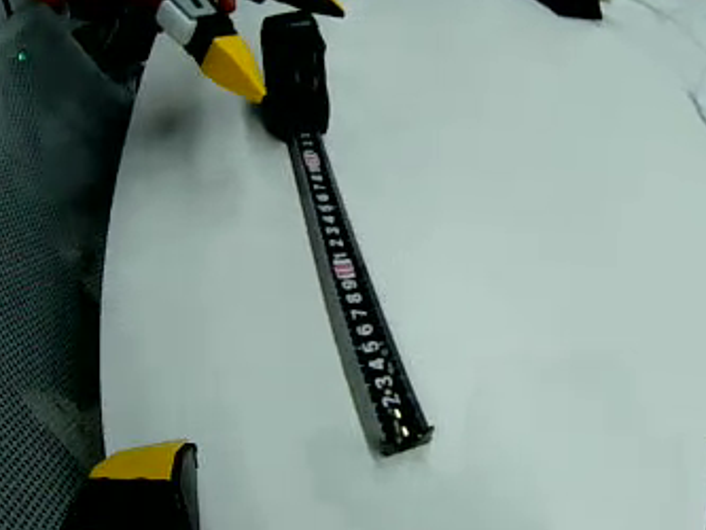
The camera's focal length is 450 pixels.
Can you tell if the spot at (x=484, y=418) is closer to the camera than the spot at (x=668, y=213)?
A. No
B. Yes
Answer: B.
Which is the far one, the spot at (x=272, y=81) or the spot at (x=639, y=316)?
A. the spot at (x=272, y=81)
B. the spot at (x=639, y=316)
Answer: A.
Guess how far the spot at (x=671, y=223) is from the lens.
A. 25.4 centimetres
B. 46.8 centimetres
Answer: A.
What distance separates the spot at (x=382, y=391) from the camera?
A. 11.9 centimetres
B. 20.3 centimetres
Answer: B.
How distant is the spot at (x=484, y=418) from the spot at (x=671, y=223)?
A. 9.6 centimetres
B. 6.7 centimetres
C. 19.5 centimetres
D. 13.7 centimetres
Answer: C.
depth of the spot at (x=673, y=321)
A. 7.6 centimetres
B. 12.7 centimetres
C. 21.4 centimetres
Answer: C.
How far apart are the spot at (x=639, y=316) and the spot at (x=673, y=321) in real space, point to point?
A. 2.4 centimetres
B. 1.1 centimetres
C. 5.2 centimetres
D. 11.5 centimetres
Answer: A.
